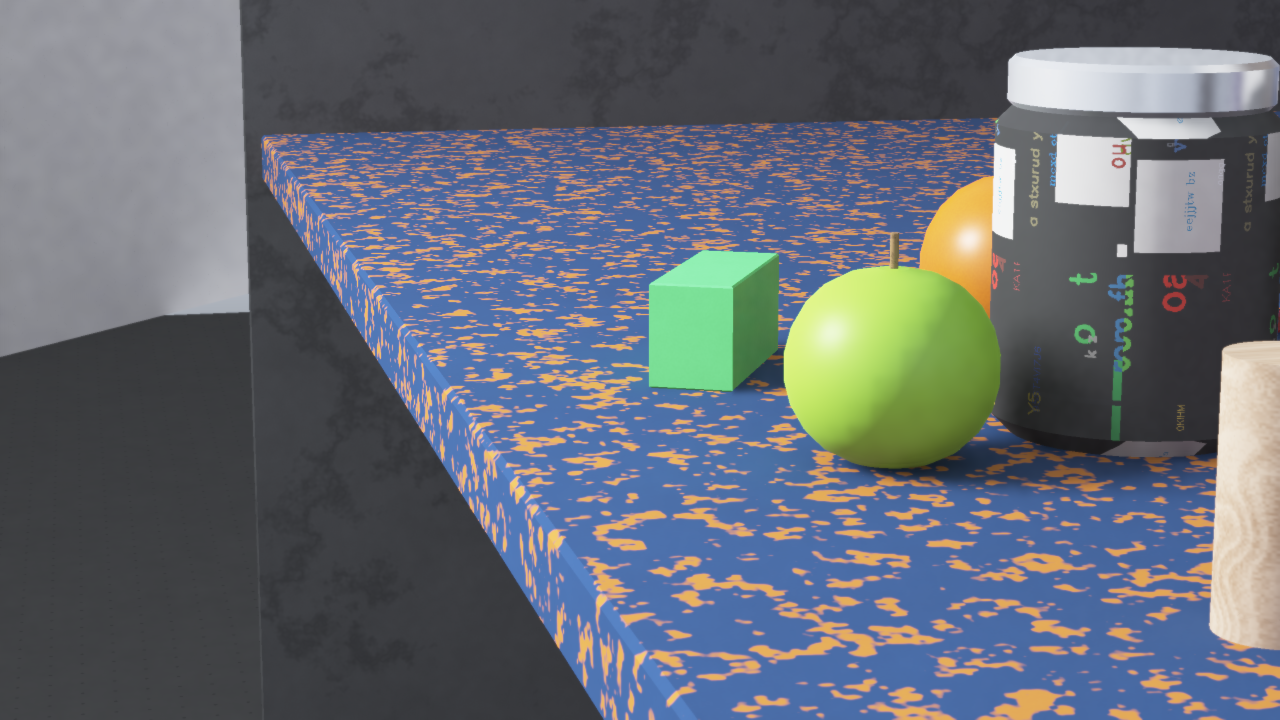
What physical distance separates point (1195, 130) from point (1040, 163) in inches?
1.76

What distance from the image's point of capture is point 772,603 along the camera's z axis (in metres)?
0.57

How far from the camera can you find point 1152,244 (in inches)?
27.17

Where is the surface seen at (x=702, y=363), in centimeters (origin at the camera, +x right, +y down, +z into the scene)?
(2.0, 0.1, 79.7)

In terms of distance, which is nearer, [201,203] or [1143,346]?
[1143,346]

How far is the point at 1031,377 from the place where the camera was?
715mm

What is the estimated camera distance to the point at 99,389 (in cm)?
441.5

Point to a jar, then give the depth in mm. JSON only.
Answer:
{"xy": [1131, 242], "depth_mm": 691}

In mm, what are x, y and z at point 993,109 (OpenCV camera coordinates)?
(245, -173, 1690)

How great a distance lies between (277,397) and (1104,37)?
621mm

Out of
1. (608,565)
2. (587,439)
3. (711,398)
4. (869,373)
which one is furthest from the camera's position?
(711,398)

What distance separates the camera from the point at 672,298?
2.609ft

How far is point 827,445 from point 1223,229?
0.421 feet

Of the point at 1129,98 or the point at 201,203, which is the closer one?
the point at 1129,98

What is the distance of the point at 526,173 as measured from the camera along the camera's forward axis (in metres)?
1.38

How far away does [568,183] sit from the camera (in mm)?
1334

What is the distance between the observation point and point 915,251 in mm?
1094

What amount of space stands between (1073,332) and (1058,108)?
0.06 m
